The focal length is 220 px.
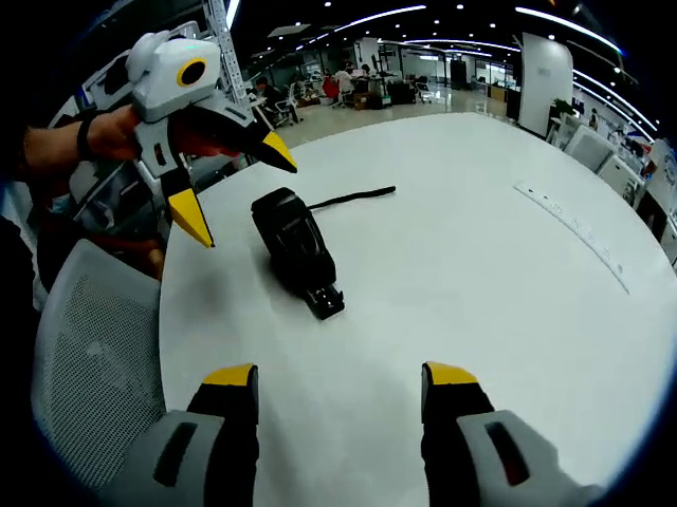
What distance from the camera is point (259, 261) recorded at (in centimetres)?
25.5

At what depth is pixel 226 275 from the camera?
24.8 cm

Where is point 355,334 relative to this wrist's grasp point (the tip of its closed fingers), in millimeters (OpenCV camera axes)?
(7, 0, 55)

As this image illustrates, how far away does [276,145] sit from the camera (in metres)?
0.188

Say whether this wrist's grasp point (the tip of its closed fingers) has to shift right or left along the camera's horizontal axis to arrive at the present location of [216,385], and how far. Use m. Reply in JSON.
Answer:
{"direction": "left", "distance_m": 0.059}

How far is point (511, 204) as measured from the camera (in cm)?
26.6

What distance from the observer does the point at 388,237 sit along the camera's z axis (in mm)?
251

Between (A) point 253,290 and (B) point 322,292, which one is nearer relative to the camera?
(B) point 322,292

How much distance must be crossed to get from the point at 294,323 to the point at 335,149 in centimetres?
40.4

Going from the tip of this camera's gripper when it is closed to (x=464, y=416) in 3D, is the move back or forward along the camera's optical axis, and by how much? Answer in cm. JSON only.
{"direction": "back", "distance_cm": 7.0}

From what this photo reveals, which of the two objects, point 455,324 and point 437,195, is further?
point 437,195

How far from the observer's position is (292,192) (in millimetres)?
186

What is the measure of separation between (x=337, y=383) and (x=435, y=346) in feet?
0.273

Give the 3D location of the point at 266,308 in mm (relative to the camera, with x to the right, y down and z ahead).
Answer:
(-76, 48, 209)

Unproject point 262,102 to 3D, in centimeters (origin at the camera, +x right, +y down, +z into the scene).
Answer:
(-151.4, -298.3, 326.1)

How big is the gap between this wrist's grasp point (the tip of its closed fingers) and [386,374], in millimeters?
49

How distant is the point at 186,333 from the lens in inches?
7.77

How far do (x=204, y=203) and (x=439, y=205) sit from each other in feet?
1.449

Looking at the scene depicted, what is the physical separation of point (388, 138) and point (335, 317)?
1.504ft

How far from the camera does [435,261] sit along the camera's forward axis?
0.219 metres

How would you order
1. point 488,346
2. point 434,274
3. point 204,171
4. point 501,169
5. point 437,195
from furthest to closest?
point 204,171 → point 501,169 → point 437,195 → point 434,274 → point 488,346

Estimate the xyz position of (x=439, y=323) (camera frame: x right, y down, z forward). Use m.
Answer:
(0.083, 0.054, 0.174)

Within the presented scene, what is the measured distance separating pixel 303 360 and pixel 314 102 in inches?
233.67

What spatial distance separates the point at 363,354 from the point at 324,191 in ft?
0.831

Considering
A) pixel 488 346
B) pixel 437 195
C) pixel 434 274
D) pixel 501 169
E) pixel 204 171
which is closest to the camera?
pixel 488 346

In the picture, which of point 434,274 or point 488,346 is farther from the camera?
point 434,274

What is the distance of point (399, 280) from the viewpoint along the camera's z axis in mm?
210
